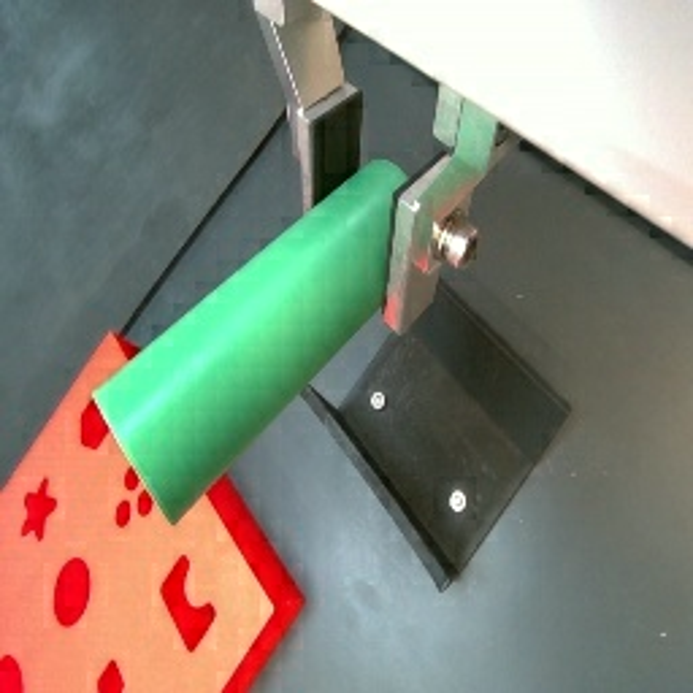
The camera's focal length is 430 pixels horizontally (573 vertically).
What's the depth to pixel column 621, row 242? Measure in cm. 29.0 cm
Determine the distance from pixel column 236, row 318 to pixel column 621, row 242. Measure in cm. 28.5 cm
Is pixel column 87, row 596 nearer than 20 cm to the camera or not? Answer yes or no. no
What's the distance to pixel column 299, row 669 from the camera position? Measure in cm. 29.1 cm
